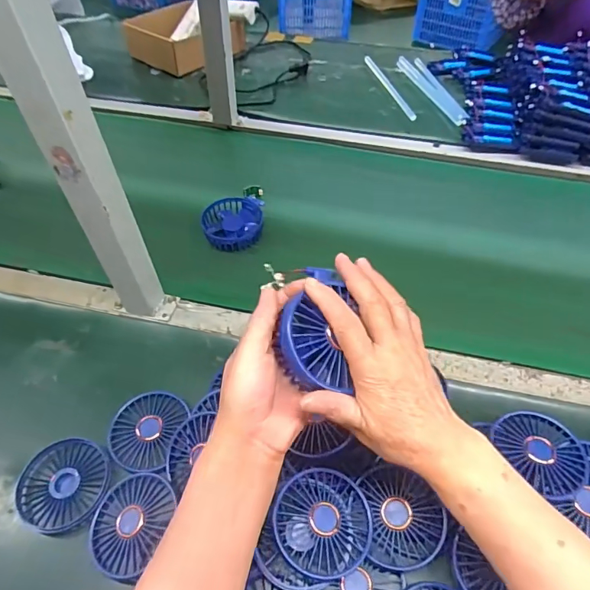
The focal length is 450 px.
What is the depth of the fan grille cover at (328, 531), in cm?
39.8
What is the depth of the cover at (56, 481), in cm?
45.7
